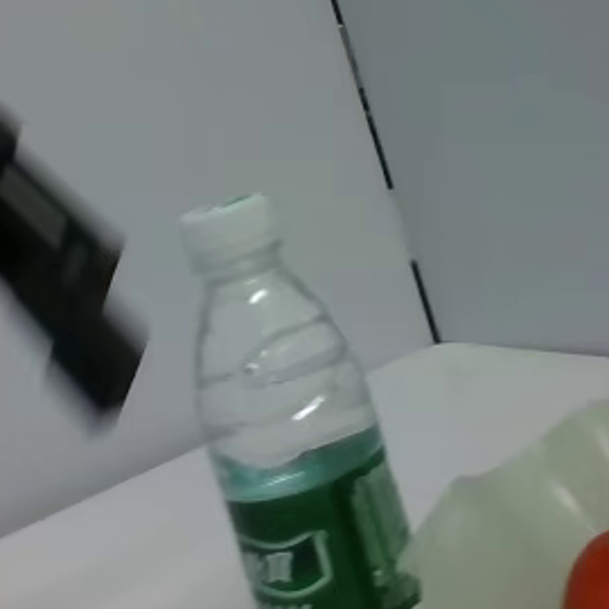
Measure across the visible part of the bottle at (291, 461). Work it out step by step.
True size ≈ 5.9 cm
Edges: (218, 483), (382, 434)
Size in the image = √((382 - 218)² + (483 - 434)²) = 171 px
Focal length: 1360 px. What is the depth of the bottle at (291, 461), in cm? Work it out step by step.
Depth = focal length × true size / size in the image = 1360 × 5.9 / 171 = 46.9 cm
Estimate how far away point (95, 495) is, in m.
0.829
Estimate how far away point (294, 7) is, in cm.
91.3
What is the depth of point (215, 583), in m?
0.630
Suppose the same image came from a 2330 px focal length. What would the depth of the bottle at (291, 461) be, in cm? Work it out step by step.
Depth = focal length × true size / size in the image = 2330 × 5.9 / 171 = 80.4 cm
